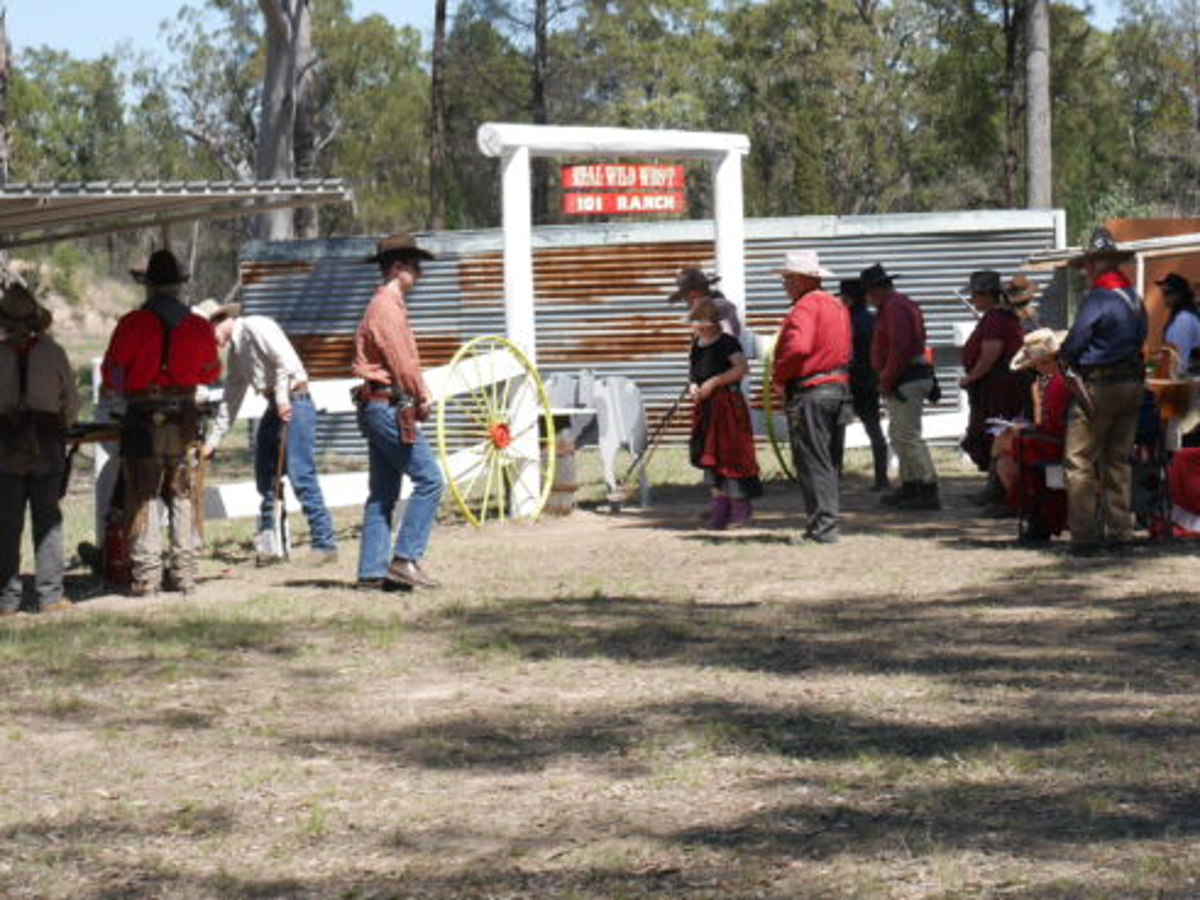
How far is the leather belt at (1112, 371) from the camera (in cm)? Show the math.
Edges: (1080, 371), (1145, 371)
Physical span ~ 38.2 cm
Span in pixels = 1145 - 1080 = 65 px
Focal length ~ 3360 px
Distance from the camera = focal length * physical span / span in pixels = 3360 * 38.2 / 65 = 1974.6 cm
